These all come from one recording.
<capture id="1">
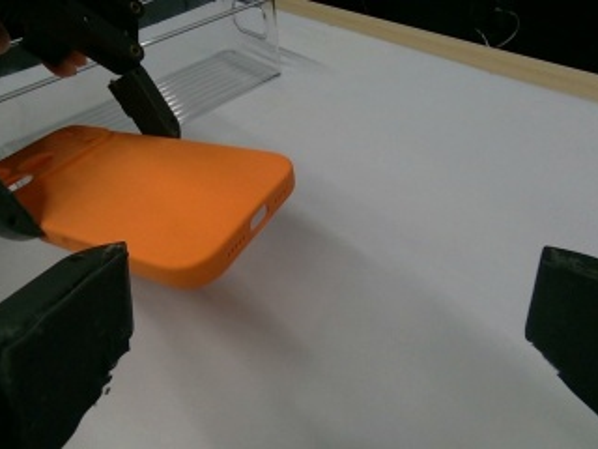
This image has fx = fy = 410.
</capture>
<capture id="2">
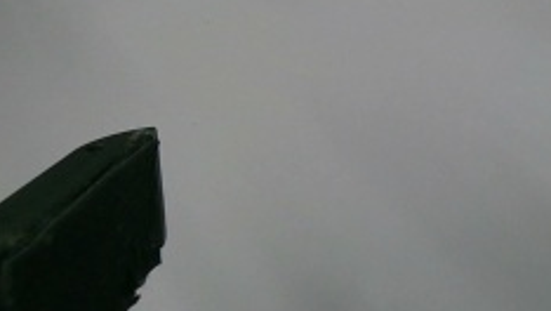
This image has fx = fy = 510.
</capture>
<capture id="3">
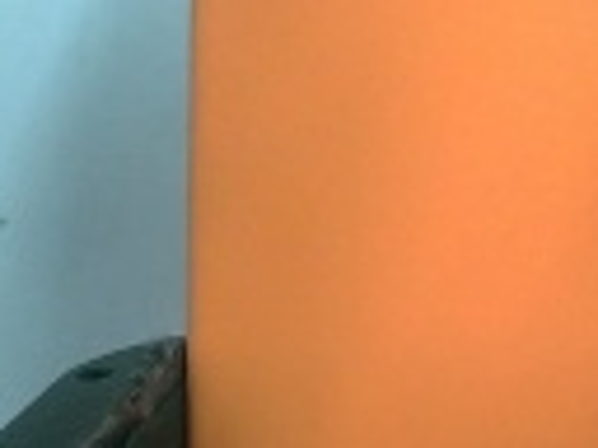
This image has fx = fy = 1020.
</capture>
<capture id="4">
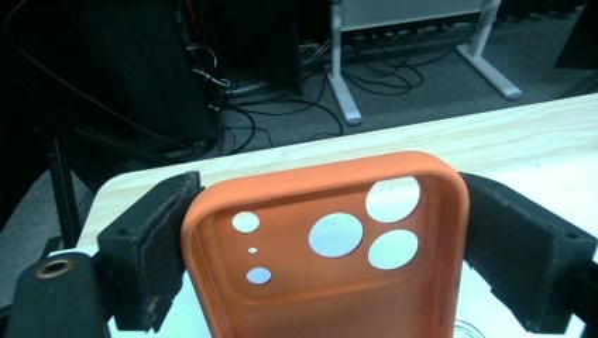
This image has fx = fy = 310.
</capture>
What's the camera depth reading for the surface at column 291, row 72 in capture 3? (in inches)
3.5 in.

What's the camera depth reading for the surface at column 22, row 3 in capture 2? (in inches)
12.9 in.

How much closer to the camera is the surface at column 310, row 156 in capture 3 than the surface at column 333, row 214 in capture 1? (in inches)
6.7 in.

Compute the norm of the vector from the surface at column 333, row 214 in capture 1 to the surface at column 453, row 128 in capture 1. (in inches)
5.0 in.

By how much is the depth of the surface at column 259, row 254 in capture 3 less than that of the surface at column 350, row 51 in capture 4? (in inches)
65.6 in.

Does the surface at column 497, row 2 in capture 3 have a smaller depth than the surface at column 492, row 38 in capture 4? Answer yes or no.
Yes.

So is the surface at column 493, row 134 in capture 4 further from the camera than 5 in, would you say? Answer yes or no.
Yes.

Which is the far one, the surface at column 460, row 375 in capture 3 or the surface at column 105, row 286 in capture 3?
The surface at column 105, row 286 in capture 3.

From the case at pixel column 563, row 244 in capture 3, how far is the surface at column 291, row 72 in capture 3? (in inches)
1.1 in.

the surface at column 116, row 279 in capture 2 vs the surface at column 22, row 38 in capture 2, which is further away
The surface at column 22, row 38 in capture 2.

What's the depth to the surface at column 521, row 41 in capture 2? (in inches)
9.2 in.

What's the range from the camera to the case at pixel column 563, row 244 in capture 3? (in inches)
3.2 in.

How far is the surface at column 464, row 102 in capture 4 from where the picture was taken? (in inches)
53.6 in.

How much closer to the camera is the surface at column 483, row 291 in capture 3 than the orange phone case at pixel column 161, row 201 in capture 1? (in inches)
2.9 in.

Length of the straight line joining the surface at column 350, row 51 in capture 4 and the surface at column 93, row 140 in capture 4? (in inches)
53.4 in.

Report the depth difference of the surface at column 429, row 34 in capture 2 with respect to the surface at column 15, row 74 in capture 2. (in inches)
-1.5 in.

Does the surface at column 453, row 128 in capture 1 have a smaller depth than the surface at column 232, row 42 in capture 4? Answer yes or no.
Yes.

